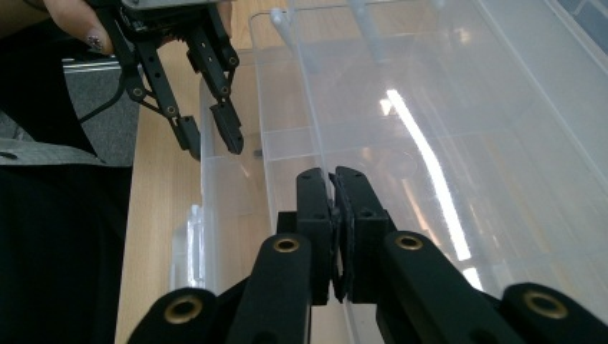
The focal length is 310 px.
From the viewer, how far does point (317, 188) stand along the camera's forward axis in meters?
0.095

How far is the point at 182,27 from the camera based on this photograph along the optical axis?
211 mm

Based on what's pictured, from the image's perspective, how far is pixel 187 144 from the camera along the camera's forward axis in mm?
225

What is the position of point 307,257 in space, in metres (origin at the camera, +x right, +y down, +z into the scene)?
(0.001, 0.018, 0.066)

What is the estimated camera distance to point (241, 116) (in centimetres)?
35.3

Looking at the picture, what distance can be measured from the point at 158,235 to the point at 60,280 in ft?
0.248

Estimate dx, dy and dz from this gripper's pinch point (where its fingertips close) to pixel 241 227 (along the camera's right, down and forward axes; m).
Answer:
(-0.066, 0.044, 0.175)

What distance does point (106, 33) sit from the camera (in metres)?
0.184

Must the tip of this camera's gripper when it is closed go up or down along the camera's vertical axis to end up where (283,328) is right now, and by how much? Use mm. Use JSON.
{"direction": "down", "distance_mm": 18}

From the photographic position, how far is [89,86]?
1.218 m

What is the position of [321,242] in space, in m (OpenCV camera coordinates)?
(0.005, 0.018, 0.078)

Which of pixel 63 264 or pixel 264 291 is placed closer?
pixel 264 291

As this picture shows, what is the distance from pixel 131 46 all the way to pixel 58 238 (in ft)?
0.570

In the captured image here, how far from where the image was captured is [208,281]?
0.558ft

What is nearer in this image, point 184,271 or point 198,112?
point 184,271

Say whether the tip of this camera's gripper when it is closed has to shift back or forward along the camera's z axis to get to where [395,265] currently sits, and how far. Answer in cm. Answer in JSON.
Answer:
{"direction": "back", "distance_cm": 4.9}

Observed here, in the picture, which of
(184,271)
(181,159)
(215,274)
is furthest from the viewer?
(181,159)

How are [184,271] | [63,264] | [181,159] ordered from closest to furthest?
[184,271], [63,264], [181,159]

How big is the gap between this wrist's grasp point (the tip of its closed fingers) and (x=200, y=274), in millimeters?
101

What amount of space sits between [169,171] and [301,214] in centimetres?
27.2

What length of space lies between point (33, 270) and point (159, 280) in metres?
0.087

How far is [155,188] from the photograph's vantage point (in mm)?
306

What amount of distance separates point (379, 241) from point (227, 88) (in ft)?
0.615

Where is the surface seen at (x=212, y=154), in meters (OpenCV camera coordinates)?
(-0.065, -0.013, 0.225)

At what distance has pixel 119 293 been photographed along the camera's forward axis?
267 mm

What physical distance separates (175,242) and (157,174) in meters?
0.116

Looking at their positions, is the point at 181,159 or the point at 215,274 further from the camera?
the point at 181,159
